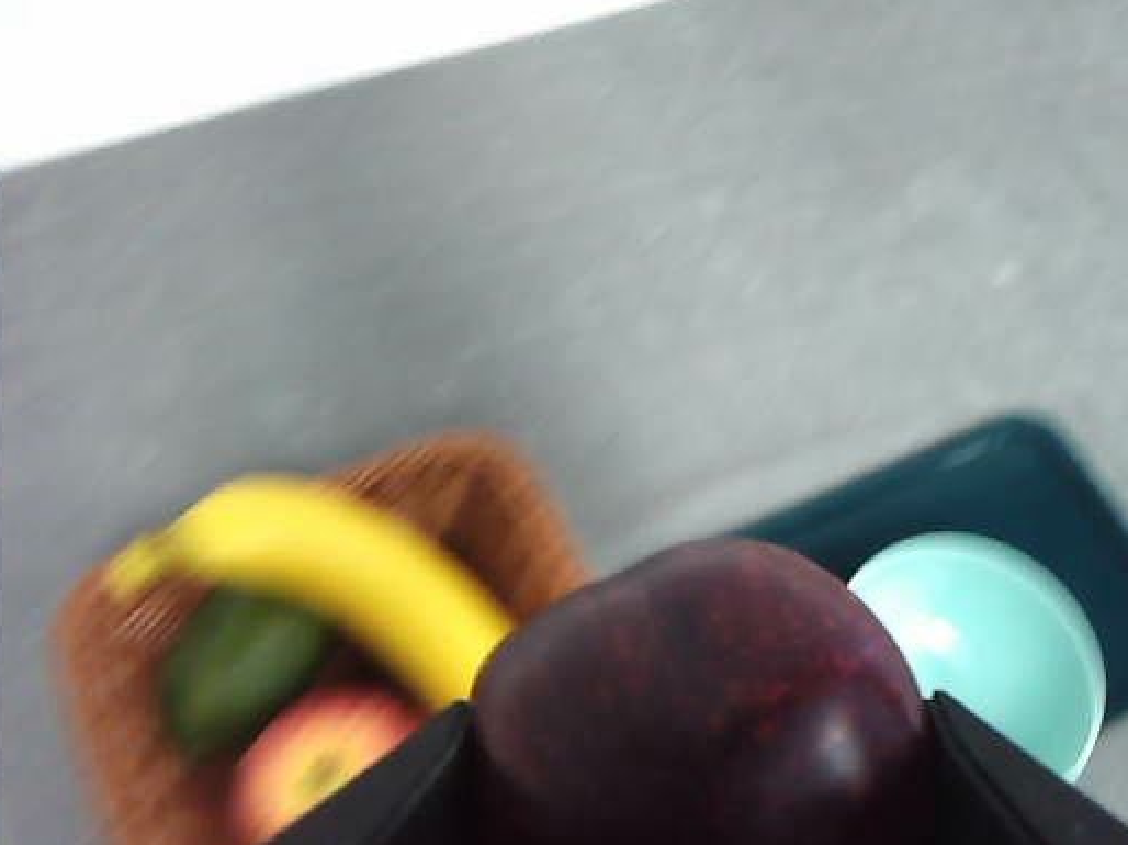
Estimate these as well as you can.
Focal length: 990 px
The basket or the dark maroon plum: which one is farther away from the camera? Tell me briefly.
Looks like the basket.

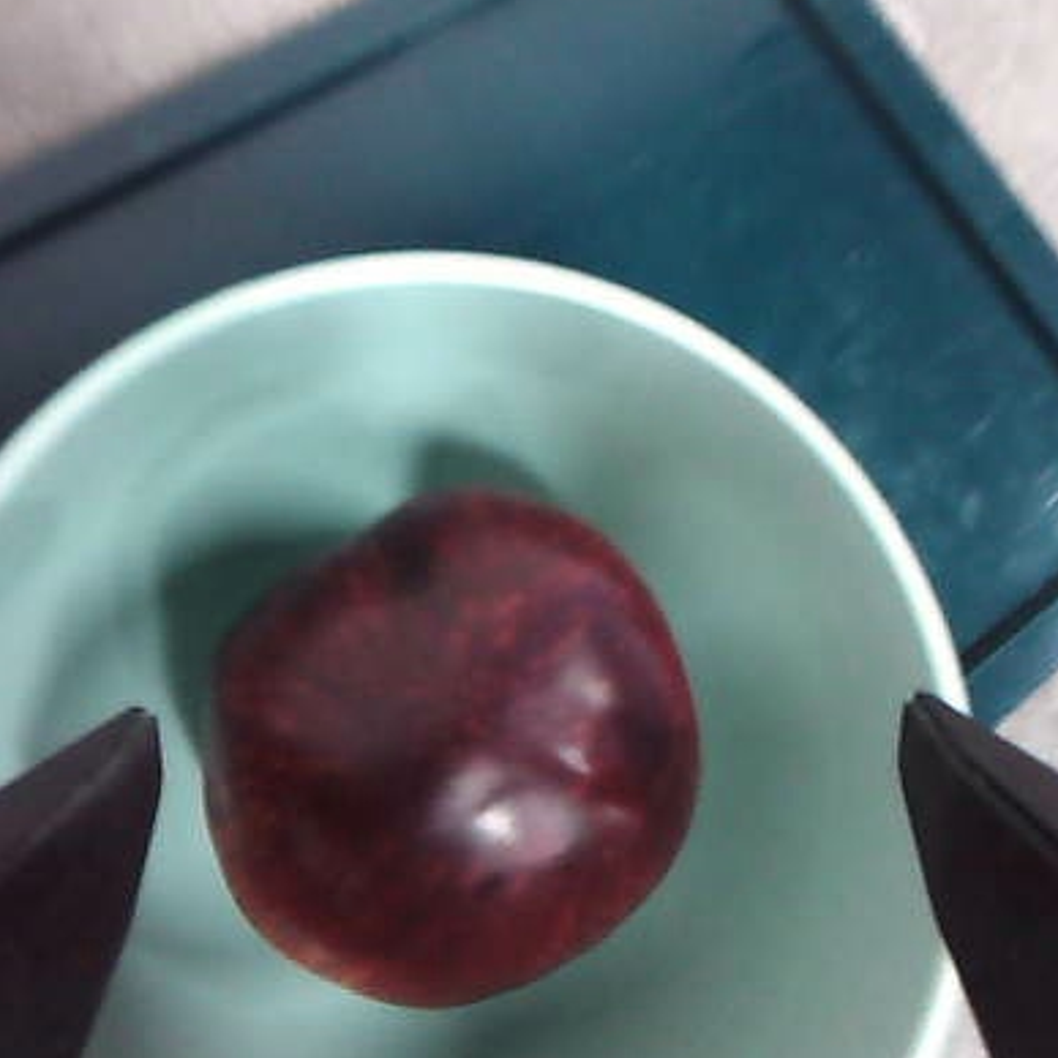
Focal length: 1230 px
The pale green bowl or the plum: which one is farther away from the camera? Tell me briefly.
Looks like the pale green bowl.

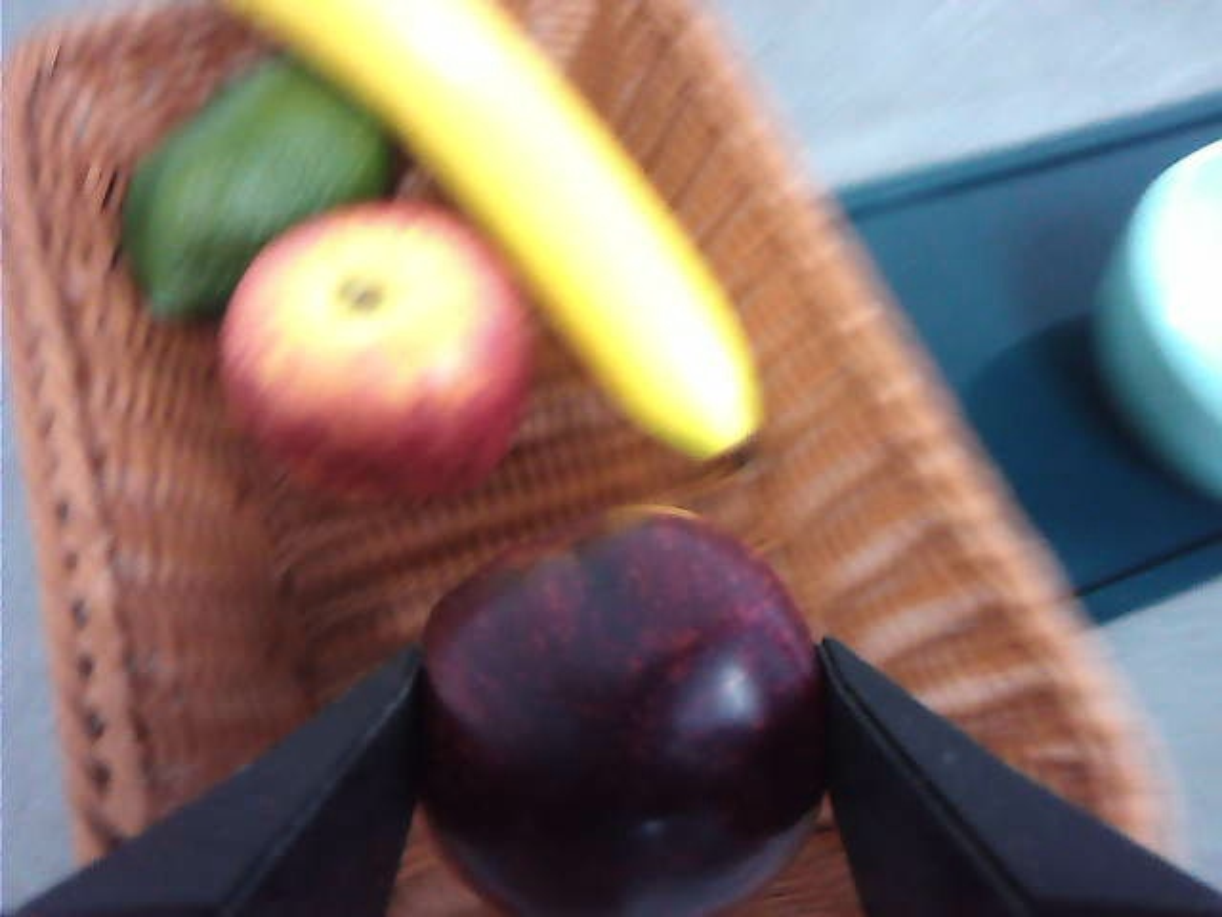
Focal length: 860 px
The dull green fruit or the plum: which one is farther away from the camera? Tell me briefly.
Looks like the dull green fruit.

